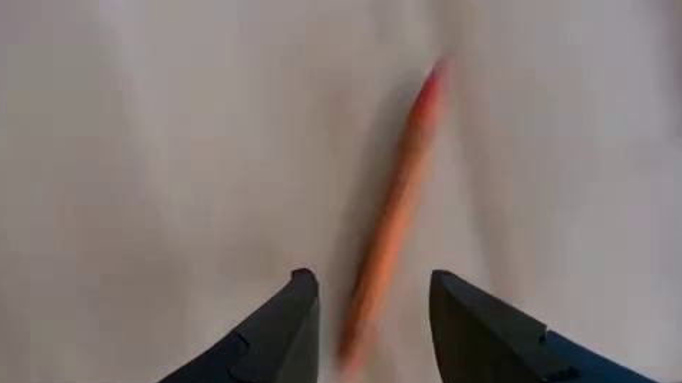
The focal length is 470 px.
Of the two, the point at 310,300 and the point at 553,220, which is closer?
the point at 310,300

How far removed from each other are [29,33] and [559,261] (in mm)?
165

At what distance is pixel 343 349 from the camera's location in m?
0.139

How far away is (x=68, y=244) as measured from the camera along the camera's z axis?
0.134m

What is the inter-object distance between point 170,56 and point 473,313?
4.12 inches

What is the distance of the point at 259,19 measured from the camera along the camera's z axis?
5.13 inches

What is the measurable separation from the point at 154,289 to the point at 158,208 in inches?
0.95

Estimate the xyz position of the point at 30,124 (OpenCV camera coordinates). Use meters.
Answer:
(-0.088, -0.019, 0.131)

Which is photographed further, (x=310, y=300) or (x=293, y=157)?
(x=293, y=157)

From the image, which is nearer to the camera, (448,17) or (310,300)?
(310,300)

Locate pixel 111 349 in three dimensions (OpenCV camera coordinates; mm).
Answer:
(-69, 48, 137)

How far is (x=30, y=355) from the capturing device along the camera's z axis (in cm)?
13.7

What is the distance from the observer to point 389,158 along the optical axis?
0.135 m

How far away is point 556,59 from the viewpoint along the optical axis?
0.438 ft

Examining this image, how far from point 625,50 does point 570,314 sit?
79 millimetres

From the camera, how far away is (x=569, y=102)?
13.5 cm

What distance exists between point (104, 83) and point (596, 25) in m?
0.139

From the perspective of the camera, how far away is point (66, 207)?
0.133m

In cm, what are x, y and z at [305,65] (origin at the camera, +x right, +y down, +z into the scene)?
(-1.0, -3.5, 13.2)

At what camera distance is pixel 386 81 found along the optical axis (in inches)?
5.23

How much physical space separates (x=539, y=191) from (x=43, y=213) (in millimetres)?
144
